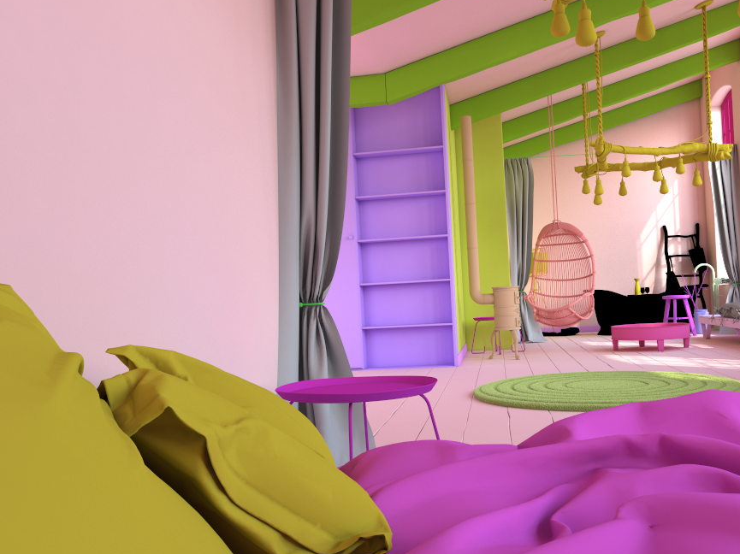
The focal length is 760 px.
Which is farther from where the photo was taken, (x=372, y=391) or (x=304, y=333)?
(x=304, y=333)

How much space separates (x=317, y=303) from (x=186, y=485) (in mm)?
2416

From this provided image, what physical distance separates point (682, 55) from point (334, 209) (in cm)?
867

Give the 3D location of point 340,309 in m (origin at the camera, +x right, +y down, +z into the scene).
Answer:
(-0.32, 0.36, 8.19)

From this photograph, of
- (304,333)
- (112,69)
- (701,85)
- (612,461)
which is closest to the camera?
(612,461)

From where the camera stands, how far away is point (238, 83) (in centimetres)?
307

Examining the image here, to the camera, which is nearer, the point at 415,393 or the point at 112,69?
the point at 112,69

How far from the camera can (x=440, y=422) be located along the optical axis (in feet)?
14.9

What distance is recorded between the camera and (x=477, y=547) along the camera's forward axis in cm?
109

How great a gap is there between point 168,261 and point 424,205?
243 inches

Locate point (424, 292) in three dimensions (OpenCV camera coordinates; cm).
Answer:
(60, 17, 830)

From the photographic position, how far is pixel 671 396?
4.78 metres

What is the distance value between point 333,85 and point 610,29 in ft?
18.6

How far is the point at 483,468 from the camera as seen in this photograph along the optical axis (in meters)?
1.45

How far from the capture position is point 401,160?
8372 millimetres

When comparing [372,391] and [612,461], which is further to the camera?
[372,391]

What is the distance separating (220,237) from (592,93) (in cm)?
936

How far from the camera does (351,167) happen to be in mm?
8203

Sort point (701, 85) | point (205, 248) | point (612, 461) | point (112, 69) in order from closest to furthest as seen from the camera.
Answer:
point (612, 461) < point (112, 69) < point (205, 248) < point (701, 85)

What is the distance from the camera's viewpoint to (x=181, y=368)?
1.60 m

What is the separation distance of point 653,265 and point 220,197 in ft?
37.5

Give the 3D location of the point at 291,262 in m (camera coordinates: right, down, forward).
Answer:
(-0.36, -0.07, 3.49)

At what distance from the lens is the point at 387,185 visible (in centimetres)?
839
